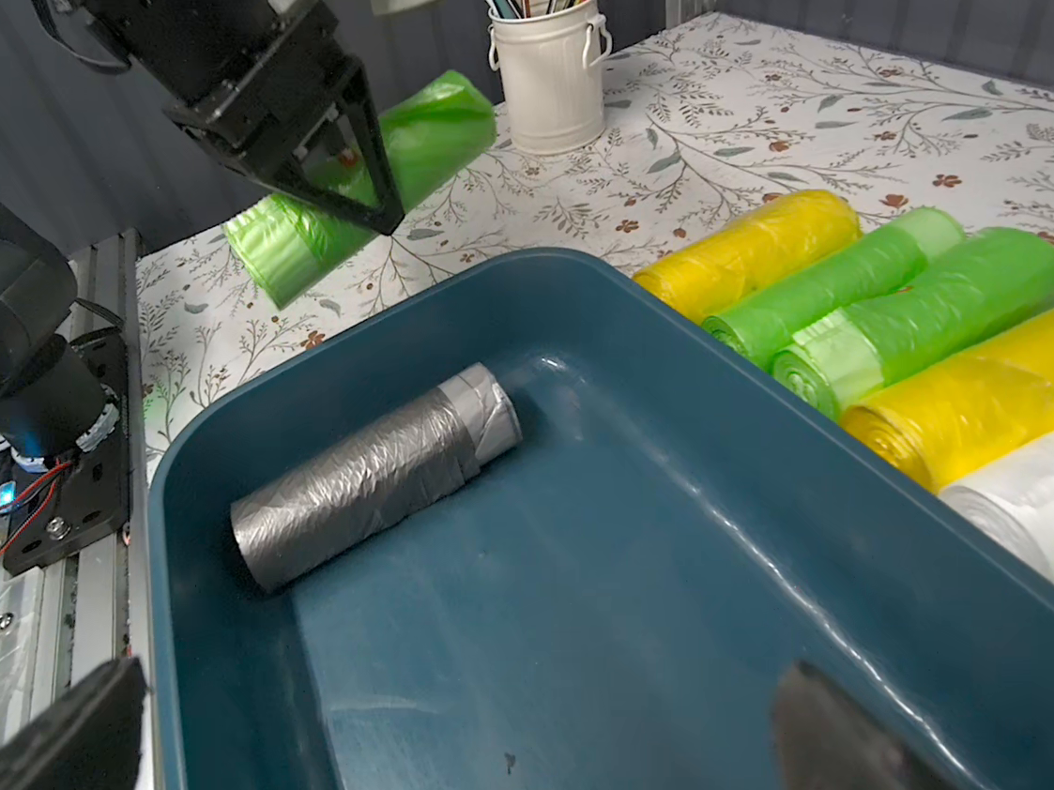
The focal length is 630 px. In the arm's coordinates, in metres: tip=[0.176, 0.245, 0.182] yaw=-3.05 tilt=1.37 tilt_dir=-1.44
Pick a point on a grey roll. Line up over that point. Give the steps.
Grey roll: at (425, 448)
Going straight down, the gripper lands: below the image
Offset right in the image ≈ -0.048 m
Offset up in the image ≈ 0.171 m
Image right, in the arm's axes = (cos(yaw), sin(yaw)) = (cos(-3.05), sin(-3.05)) = (-0.996, -0.091)
Image up, in the arm's axes = (-sin(yaw), cos(yaw)) = (0.091, -0.996)
Move = offset right · image right + offset up · image up = -0.048 · (-0.996, -0.091) + 0.171 · (0.091, -0.996) = (0.063, -0.166) m
New position = tip + move = (0.176, 0.245) + (0.063, -0.166) = (0.239, 0.079) m
Length of the move = √(0.063² + (-0.166)²) = 0.178 m
Already lined up (within 0.02 m)? 0.178 ≥ 0.02, so no
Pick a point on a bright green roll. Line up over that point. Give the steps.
Bright green roll: at (876, 265)
Going straight down, the gripper lands: below the image
Offset right in the image ≈ 0.197 m
Offset up in the image ≈ 0.245 m
Image right, in the arm's axes = (cos(yaw), sin(yaw)) = (cos(-3.05), sin(-3.05)) = (-0.996, -0.091)
Image up, in the arm's axes = (-sin(yaw), cos(yaw)) = (0.091, -0.996)
Move = offset right · image right + offset up · image up = 0.197 · (-0.996, -0.091) + 0.245 · (0.091, -0.996) = (-0.174, -0.262) m
New position = tip + move = (0.176, 0.245) + (-0.174, -0.262) = (0.002, -0.017) m
Length of the move = √((-0.174)² + (-0.262)²) = 0.315 m
Already lined up (within 0.02 m)? 0.315 ≥ 0.02, so no
